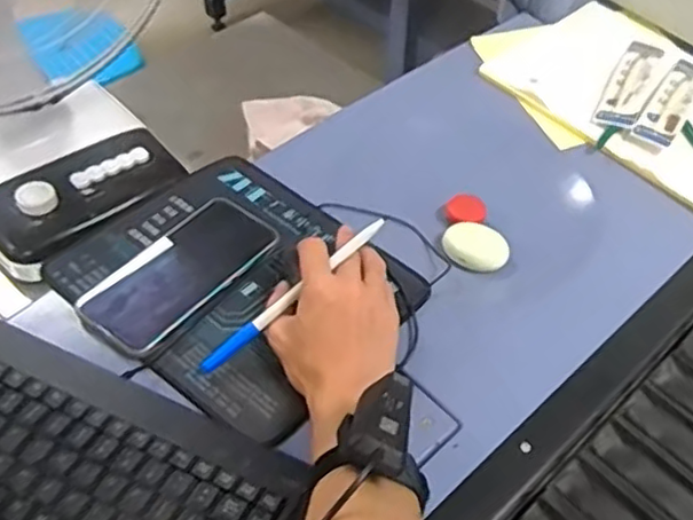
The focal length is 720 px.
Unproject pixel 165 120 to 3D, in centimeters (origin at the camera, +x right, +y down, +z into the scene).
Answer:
(-27.5, -21.4, 120.1)

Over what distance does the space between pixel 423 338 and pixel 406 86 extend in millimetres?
323

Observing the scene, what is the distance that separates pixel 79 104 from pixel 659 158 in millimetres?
793

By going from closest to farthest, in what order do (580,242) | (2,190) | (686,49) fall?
1. (580,242)
2. (686,49)
3. (2,190)

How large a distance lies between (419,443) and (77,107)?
0.789 meters

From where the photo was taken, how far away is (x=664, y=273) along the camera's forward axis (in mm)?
633

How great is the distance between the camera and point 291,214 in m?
0.666

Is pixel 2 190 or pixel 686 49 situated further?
pixel 2 190

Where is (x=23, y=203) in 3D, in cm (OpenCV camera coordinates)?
(-38.9, -6.6, 95.6)

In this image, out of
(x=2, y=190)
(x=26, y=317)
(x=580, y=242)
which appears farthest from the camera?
(x=2, y=190)

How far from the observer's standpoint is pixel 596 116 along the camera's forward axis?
0.754 metres

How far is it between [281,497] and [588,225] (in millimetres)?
393

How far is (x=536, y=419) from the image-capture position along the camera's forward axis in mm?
533

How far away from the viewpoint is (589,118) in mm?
755

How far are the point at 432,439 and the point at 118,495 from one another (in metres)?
0.214

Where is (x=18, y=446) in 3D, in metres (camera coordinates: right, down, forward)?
(-0.208, 0.122, 0.491)

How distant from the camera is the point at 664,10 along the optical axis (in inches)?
35.01

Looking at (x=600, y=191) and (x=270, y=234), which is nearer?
(x=270, y=234)

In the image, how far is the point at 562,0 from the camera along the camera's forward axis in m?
0.893

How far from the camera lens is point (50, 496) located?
471mm

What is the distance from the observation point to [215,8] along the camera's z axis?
242.1 centimetres

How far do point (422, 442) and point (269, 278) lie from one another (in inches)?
7.54

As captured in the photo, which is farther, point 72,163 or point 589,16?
point 72,163
